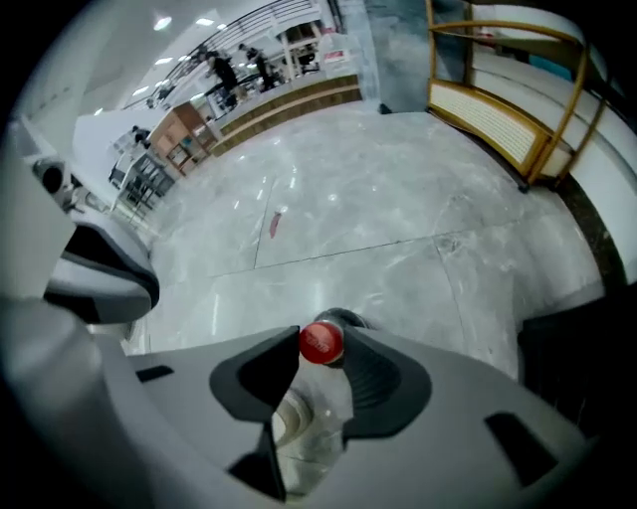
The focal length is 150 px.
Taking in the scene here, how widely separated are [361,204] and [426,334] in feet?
1.005

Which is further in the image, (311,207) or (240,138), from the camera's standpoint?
(240,138)

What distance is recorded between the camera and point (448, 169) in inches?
13.04

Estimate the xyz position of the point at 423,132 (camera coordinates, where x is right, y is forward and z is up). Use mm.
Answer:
(426, 450, 505)

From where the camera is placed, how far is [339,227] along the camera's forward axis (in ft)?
1.121

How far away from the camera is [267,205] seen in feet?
1.552

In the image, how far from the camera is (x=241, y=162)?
0.806 meters

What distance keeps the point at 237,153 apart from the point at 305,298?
4.200ft

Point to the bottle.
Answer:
(320, 343)

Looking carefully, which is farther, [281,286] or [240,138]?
[240,138]

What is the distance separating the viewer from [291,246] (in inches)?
14.14

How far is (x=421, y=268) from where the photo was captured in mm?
247

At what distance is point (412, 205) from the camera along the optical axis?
0.312m

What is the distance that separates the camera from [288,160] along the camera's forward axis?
590 millimetres

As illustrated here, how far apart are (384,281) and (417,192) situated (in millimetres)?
250

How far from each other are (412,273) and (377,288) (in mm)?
71

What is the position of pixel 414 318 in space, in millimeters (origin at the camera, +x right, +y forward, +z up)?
(156, 216, -107)

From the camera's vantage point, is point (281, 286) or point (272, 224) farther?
point (272, 224)
